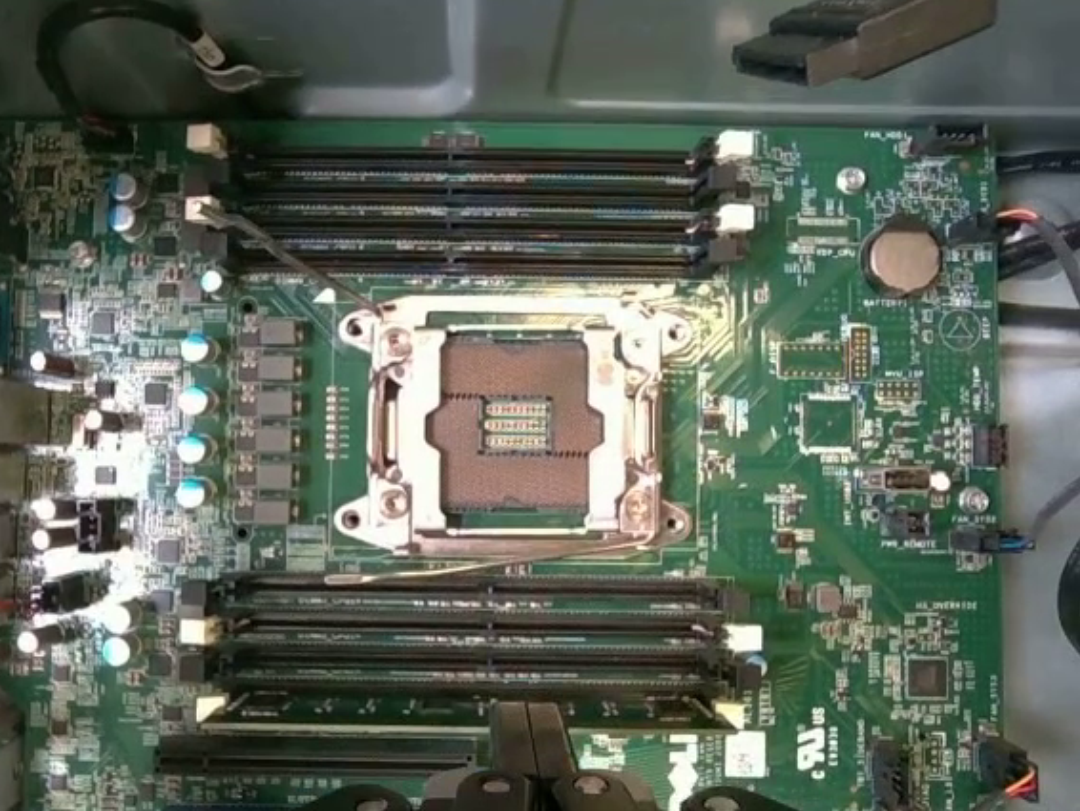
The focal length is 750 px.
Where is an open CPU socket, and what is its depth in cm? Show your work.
Location: (510, 424)
Endpoints: (369, 426), (659, 426)
Size in the image = 659 - 369 = 290 px
Real size ≈ 8.3 cm
Depth = focal length · real size / size in the image = 750 · 8.3 / 290 = 21.5 cm
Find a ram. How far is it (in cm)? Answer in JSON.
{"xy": [395, 705], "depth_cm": 20.4}
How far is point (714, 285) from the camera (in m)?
0.222
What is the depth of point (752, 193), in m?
0.223
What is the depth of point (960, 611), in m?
0.218
